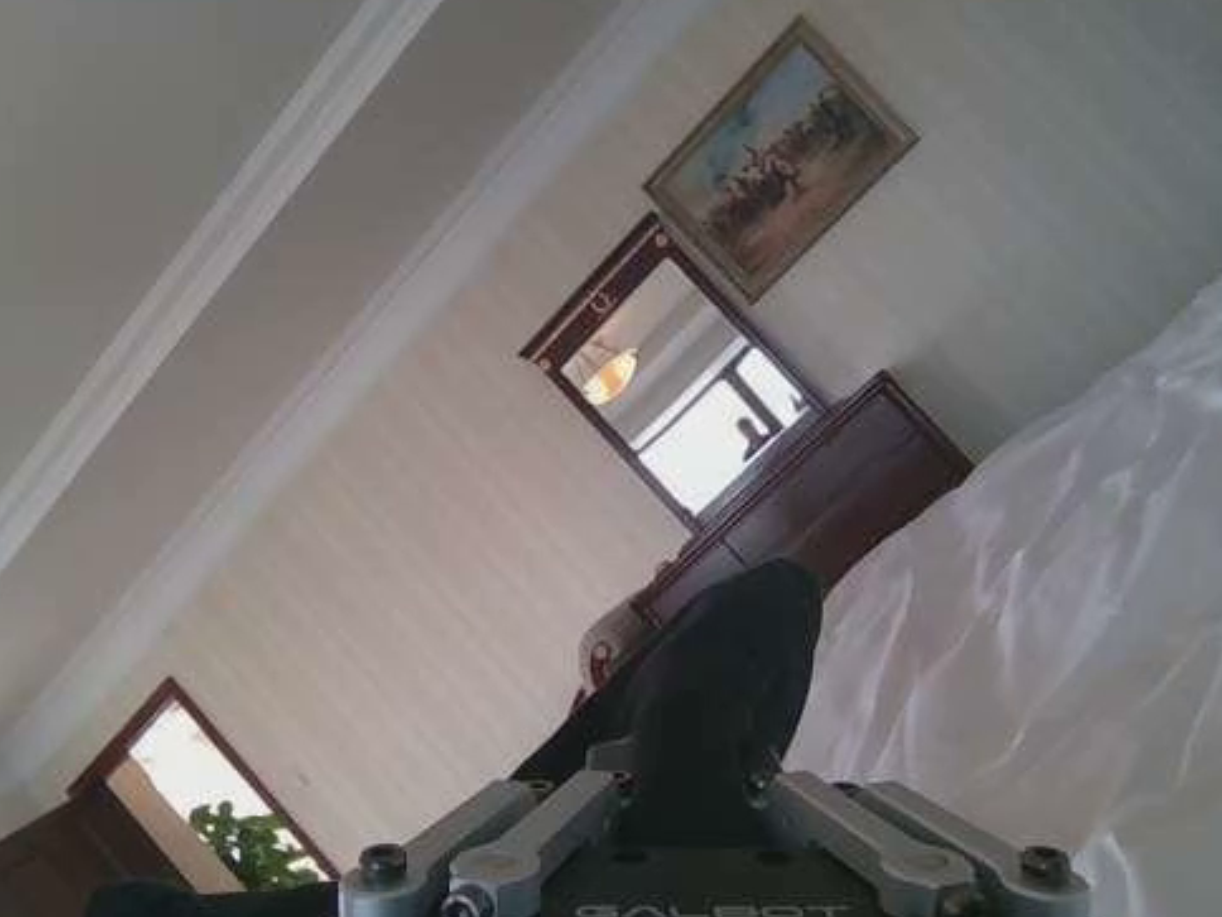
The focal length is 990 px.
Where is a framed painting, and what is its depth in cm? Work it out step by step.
Location: (801, 135)
Endpoints: (690, 243), (860, 76)
Apparent size = √((860 − 690)² + (243 − 76)²) = 238 px
Actual size ≈ 80.2 cm
Distance = focal length × actual size / apparent size = 990 × 80.2 / 238 = 333.6 cm
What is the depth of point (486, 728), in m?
4.17
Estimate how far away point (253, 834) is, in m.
4.77
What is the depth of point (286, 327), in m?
3.55
